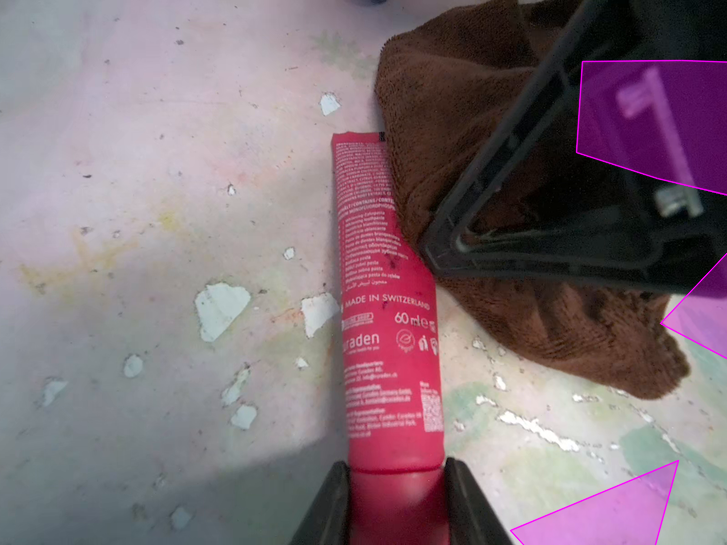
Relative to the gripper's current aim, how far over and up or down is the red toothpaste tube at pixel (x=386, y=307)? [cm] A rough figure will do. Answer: left by 0; up by 4
